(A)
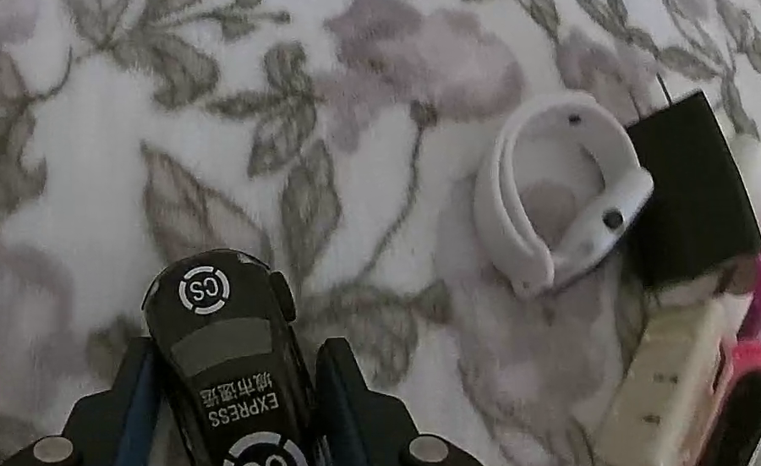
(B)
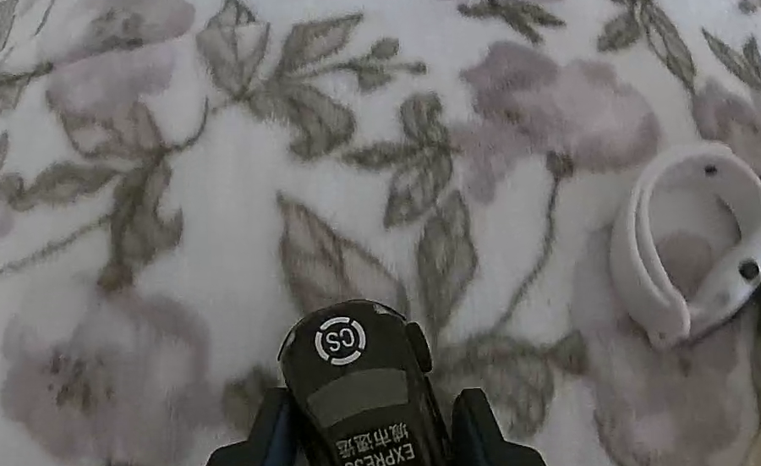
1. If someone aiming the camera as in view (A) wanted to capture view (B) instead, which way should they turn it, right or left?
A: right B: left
B
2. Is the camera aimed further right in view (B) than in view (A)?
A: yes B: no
B
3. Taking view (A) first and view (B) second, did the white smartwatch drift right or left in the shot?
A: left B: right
B
